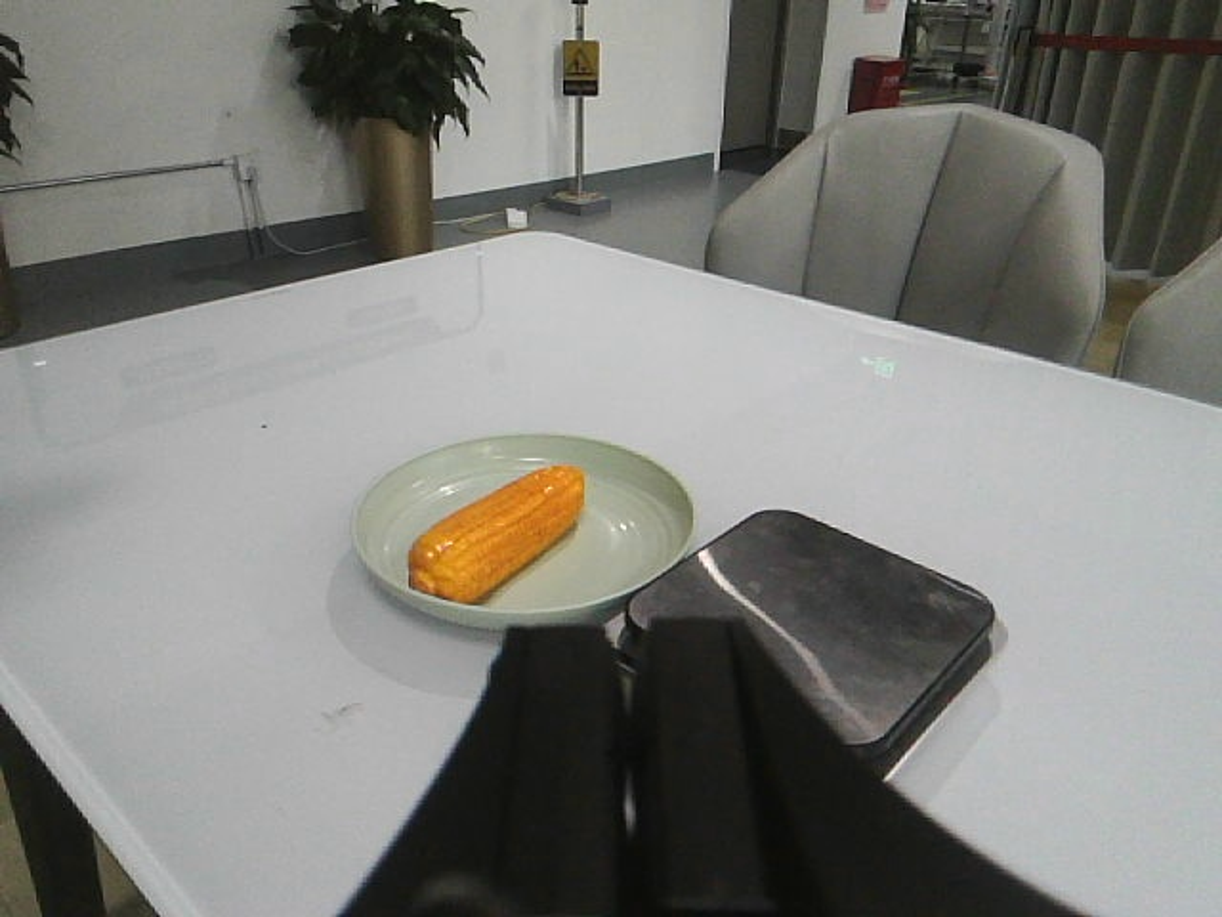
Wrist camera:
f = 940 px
### Taking the camera as the origin, where is the corn? Express it as x, y, z in millimetres along x right, y down, z forward.
-57, 52, 499

